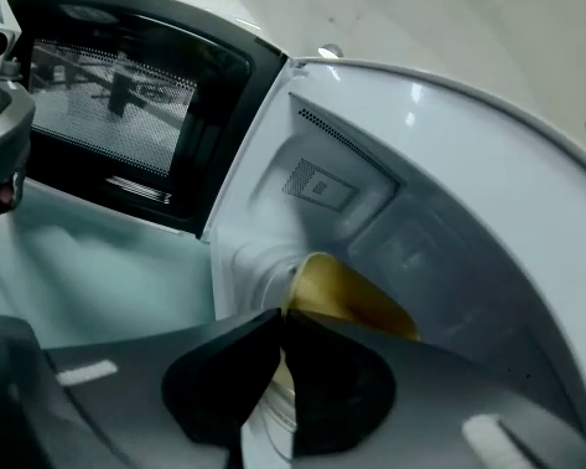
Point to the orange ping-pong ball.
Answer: Not in frame
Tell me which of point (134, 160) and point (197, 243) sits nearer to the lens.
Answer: Point (134, 160)
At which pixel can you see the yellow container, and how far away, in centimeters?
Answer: (347, 294), 19 cm
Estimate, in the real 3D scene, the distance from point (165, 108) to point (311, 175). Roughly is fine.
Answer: 19 cm
